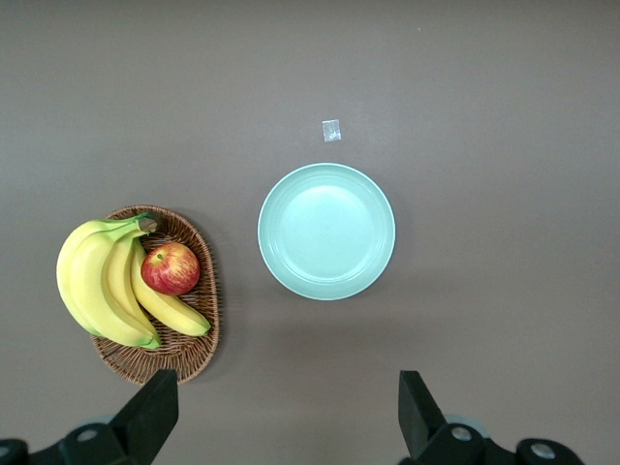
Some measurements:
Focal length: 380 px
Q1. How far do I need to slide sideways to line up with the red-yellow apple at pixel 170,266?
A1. left 0.184 m

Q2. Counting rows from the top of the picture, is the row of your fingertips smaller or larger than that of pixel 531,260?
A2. larger

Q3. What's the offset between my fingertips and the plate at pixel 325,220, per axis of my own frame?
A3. right 0.029 m, then up 0.052 m, then forward 0.397 m

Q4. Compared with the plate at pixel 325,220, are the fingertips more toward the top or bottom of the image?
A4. bottom

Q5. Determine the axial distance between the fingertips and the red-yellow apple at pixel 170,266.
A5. 0.347 m

